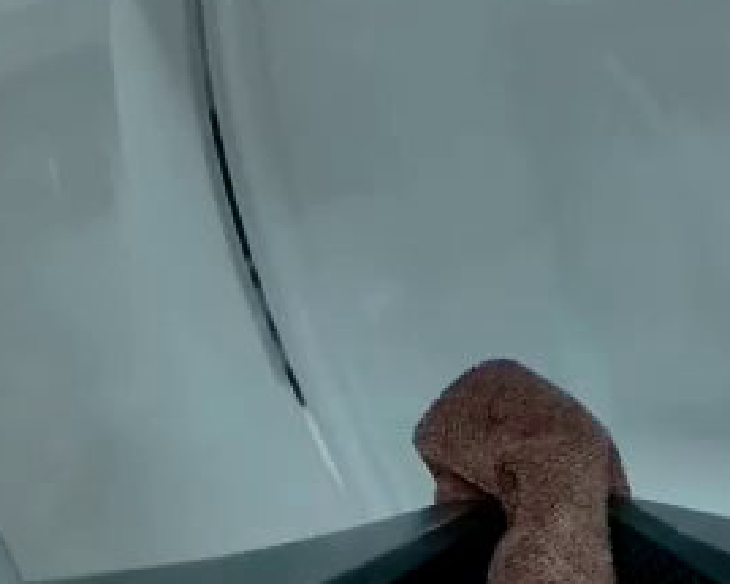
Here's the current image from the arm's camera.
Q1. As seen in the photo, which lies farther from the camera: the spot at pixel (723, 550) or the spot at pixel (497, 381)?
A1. The spot at pixel (497, 381)

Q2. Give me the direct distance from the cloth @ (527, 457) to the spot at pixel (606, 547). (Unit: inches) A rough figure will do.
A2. 1 inch

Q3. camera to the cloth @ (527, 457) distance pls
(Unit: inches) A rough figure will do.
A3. 4 inches

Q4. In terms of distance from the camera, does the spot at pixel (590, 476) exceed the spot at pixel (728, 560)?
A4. Yep

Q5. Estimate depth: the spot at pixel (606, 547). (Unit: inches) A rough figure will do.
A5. 3 inches

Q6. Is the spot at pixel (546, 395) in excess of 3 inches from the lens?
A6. Yep

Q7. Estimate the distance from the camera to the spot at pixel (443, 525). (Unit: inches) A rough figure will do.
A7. 3 inches

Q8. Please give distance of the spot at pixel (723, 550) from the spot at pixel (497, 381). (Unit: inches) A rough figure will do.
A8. 3 inches

